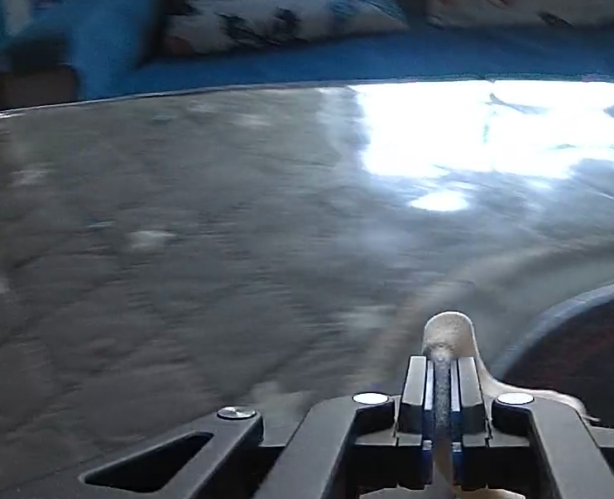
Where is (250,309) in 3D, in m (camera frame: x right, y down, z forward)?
(-0.026, 0.028, 0.282)

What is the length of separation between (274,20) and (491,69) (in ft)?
1.824

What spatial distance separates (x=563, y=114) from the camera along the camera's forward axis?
0.390 meters

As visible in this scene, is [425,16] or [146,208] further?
[425,16]

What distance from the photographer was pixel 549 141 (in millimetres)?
364

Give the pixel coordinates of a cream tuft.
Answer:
(448, 330)

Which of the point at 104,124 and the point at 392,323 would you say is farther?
the point at 104,124

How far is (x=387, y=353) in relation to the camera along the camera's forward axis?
251 millimetres

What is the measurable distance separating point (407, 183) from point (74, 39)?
1.081 metres

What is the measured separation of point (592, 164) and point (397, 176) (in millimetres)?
119

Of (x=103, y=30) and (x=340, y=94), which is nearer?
(x=340, y=94)

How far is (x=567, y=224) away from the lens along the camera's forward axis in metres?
0.299

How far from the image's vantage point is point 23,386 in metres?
0.260

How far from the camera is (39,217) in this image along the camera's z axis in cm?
37.0

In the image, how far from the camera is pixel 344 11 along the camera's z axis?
57.23 inches

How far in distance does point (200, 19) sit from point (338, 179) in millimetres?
1280

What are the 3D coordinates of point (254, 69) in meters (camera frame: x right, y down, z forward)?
(-0.128, -0.398, 1.345)

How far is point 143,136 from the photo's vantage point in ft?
1.431
